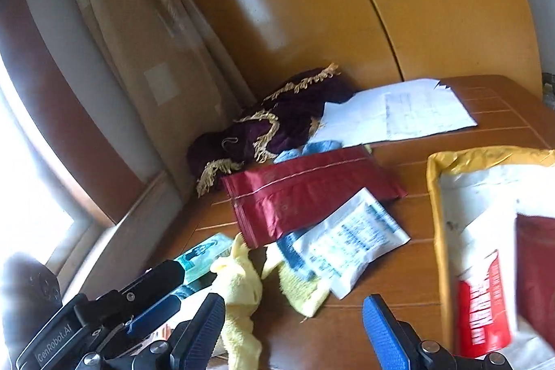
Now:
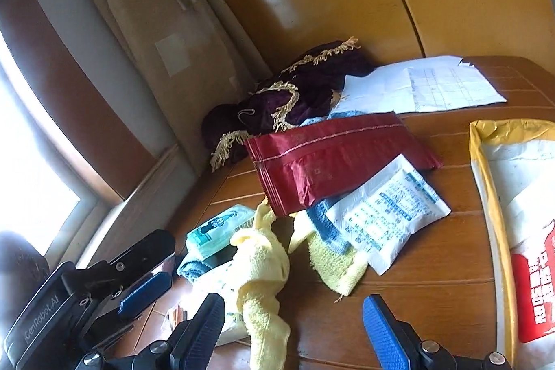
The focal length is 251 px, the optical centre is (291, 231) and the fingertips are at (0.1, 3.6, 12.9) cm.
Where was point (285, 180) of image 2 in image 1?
[256, 215]
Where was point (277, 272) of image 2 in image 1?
[250, 296]
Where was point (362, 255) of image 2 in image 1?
[324, 281]
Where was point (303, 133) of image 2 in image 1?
[274, 171]
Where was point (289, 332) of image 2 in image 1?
[261, 349]
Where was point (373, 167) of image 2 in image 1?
[337, 201]
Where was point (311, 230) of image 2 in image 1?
[280, 259]
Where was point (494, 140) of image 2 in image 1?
[455, 170]
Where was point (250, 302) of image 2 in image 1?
[227, 322]
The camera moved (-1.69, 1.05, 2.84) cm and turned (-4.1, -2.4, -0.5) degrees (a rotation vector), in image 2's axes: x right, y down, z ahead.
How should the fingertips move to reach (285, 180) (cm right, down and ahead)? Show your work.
In image 1: (256, 215)
Lens distortion: small
With the camera's turn undone = (256, 215) rotated by (4.1, 2.4, 0.5) degrees = (267, 197)
Parallax in x = 267 - 285 = -18 px
Pixels from centre = 267 - 291 = -24 px
Depth = (focal length × move right - pixels from centre × move ahead) / parallax = (251 × (-1.69) - (-24) × 2.84) / (-18) = (-424.19 - (-68.16)) / (-18) = -356.03 / (-18) = 19.8 cm
Right of the camera = (x - centre x) × depth / focal length = (285 - 291) × 19.8 / 251 = -0.5 cm
Down from the camera = (y - centre y) × depth / focal length = (180 - 231) × 19.8 / 251 = -4.0 cm
Offset = (right, down, depth) - fingertips = (-0.5, -4.0, 19.8) - (0.1, 3.6, 12.9) = (-0.6, -7.6, 6.9) cm
Is that point where the fingertips would close? no
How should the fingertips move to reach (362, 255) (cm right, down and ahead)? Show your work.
In image 1: (324, 281)
Lens distortion: small
With the camera's turn undone = (324, 281) rotated by (4.1, 2.4, 0.5) degrees = (334, 263)
Parallax in x = 334 - 362 = -28 px
Pixels from centre = 334 - 291 = 43 px
Depth = (focal length × move right - pixels from centre × move ahead) / parallax = (251 × (-1.69) - 43 × 2.84) / (-28) = (-424.19 - 122.12) / (-28) = -546.31 / (-28) = 19.5 cm
Right of the camera = (x - centre x) × depth / focal length = (362 - 291) × 19.5 / 251 = 5.5 cm
Down from the camera = (y - centre y) × depth / focal length = (255 - 231) × 19.5 / 251 = 1.9 cm
Offset = (right, down, depth) - fingertips = (5.5, 1.9, 19.5) - (0.1, 3.6, 12.9) = (5.4, -1.7, 6.6) cm
Is that point where the fingertips would close? no
